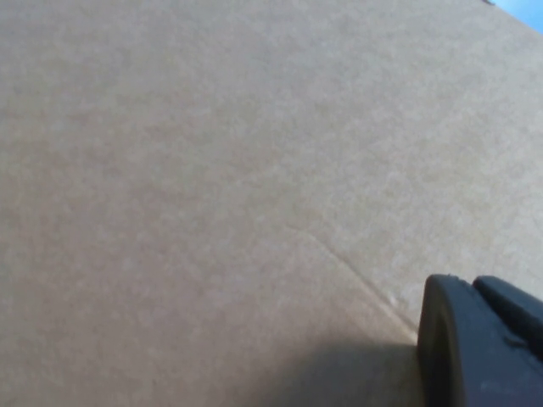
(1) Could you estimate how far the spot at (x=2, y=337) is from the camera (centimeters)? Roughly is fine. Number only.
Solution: 16
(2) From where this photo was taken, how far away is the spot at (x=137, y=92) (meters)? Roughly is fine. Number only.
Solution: 0.23
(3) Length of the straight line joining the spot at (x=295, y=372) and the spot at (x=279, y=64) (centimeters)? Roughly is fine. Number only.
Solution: 16
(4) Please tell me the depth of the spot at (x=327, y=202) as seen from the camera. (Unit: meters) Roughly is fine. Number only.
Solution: 0.21
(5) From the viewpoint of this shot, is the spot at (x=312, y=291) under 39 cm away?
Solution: yep
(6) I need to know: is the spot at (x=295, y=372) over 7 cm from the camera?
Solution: yep
